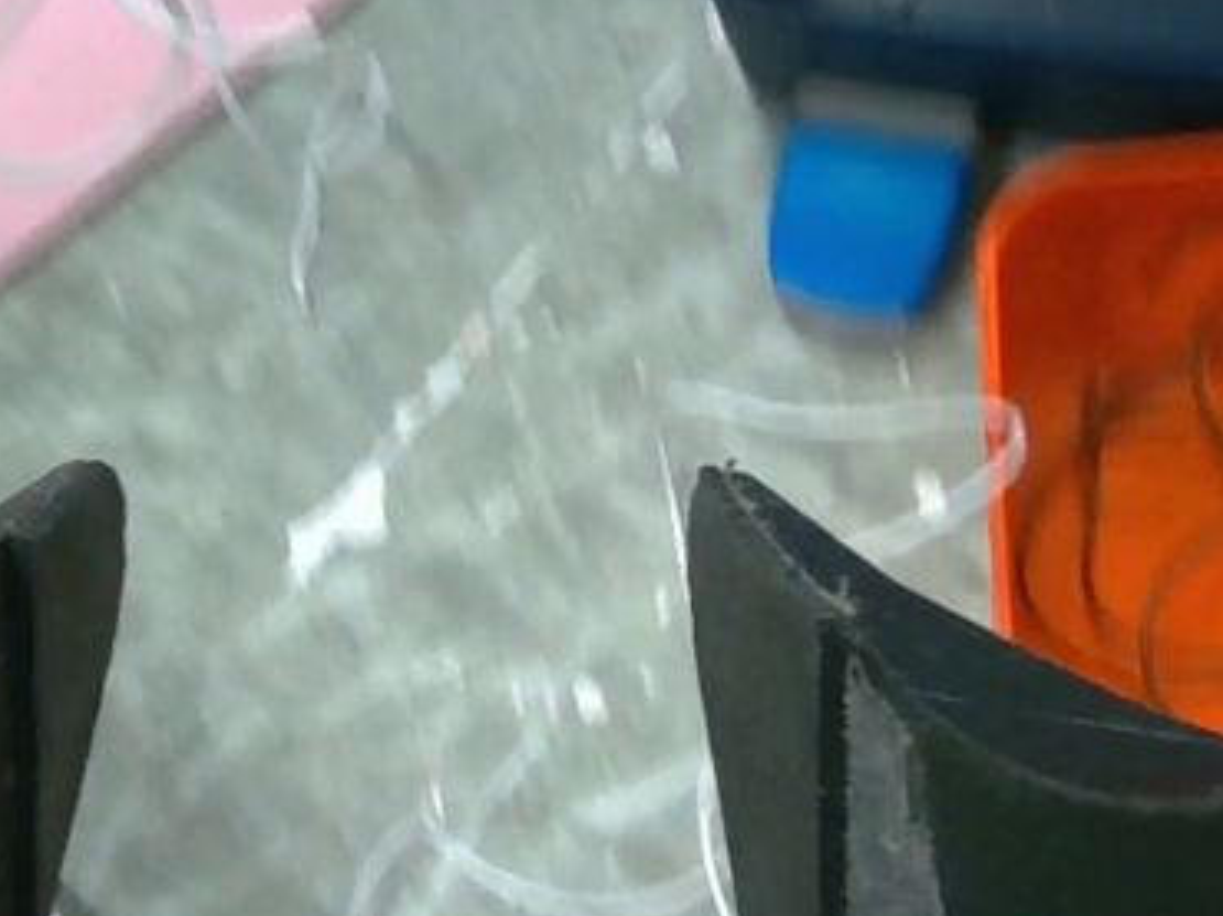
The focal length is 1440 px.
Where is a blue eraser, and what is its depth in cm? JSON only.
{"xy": [867, 173], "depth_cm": 33.6}
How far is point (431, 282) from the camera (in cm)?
39.5
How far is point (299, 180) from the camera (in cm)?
41.8
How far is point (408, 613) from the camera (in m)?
0.373
